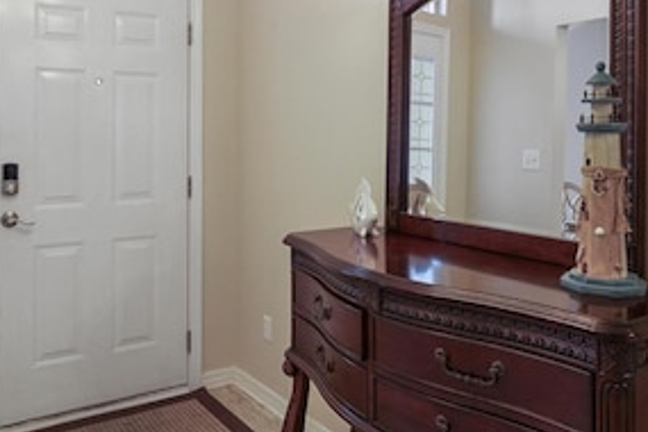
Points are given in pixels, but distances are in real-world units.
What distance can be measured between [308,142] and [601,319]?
172 centimetres

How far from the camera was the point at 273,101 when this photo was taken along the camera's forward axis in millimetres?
2966

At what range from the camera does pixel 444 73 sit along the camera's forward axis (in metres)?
2.03

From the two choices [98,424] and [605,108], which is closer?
[605,108]

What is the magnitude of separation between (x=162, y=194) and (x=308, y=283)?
141cm

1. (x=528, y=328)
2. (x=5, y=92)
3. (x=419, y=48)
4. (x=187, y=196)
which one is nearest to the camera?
(x=528, y=328)

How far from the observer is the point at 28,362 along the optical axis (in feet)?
9.45

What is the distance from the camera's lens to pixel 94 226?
2964 millimetres

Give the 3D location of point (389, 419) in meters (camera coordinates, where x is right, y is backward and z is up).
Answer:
(0.16, -1.61, -0.49)

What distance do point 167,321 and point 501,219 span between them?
6.52 feet

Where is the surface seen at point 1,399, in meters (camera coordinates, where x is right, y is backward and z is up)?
(-1.45, -2.83, -0.80)

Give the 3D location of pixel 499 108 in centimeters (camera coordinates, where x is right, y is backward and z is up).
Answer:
(53, -187, 34)

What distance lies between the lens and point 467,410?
4.74 feet

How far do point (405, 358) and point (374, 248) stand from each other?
0.43m

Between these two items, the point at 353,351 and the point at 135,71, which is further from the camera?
the point at 135,71

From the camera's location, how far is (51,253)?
2872 mm

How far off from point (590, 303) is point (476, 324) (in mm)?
237

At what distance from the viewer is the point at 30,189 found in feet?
9.10

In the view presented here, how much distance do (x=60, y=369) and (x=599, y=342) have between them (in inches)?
99.4

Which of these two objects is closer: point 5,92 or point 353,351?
point 353,351

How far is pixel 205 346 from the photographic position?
3.36 metres

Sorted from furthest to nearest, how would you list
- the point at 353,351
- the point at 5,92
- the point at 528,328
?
the point at 5,92 > the point at 353,351 > the point at 528,328

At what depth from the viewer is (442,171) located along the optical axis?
2047mm
